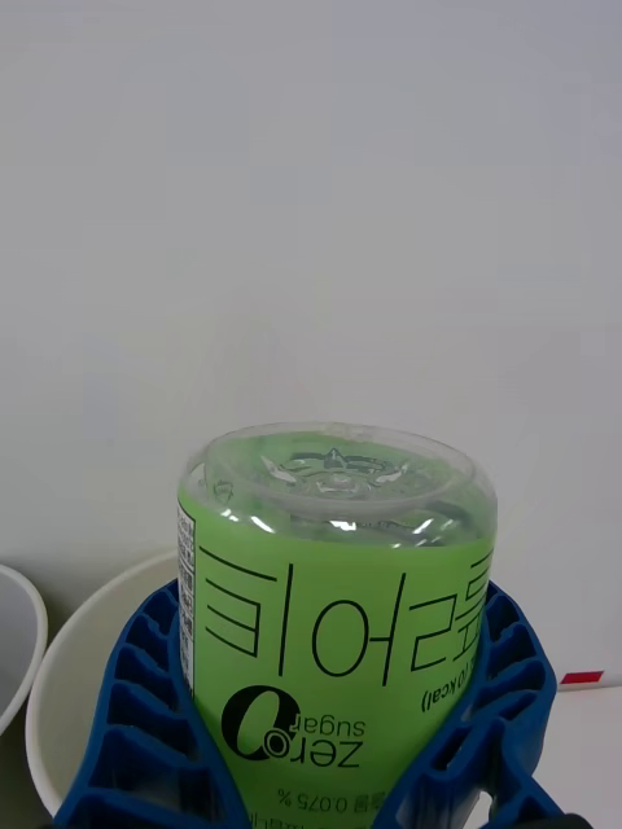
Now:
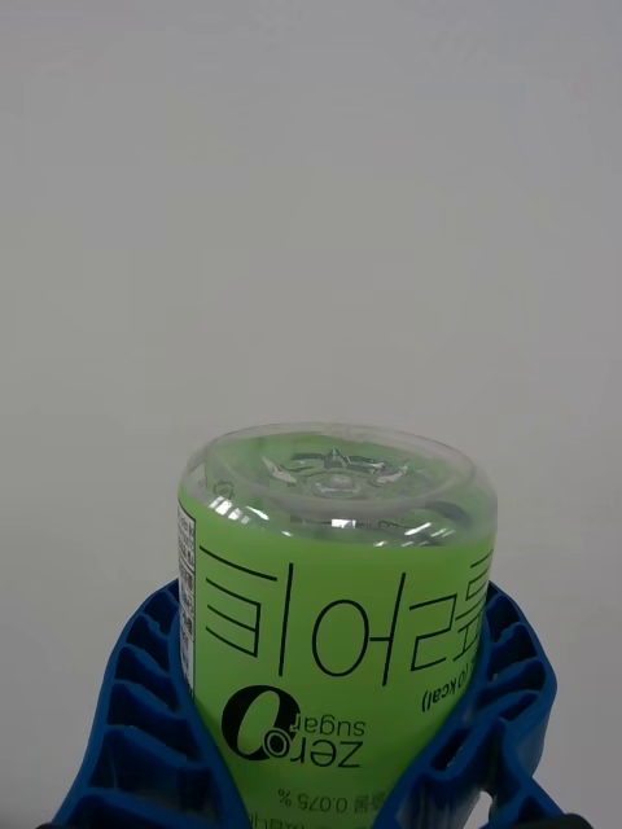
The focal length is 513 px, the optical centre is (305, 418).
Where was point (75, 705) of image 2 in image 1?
[59, 456]
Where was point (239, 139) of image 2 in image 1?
out of view
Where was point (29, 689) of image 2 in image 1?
[22, 452]
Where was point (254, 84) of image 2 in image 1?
out of view
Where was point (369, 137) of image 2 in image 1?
out of view
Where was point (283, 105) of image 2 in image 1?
out of view
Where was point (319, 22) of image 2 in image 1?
out of view
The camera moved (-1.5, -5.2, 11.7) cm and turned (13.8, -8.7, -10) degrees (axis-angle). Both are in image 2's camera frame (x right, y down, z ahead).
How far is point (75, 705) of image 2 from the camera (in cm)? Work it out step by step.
Match in image 1: (59, 456)
Lens distortion: small
With the camera's turn undone = (59, 456) rotated by (-13.8, 8.7, 10) degrees = (128, 542)
Shift in y = 542 - 705 = -163 px
Pixels from centre = 542 - 418 = 124 px
Depth = (focal length * move down - pixels from centre * move ahead) / shift = (513 * (-5.2) - 124 * 11.7) / (-163) = (-2667.6 - 1450.8) / (-163) = -4118.4 / (-163) = 25.3 cm
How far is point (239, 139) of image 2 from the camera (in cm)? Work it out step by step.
Match in image 1: out of view, so can't triangulate
Depth ≈ 22.2 cm
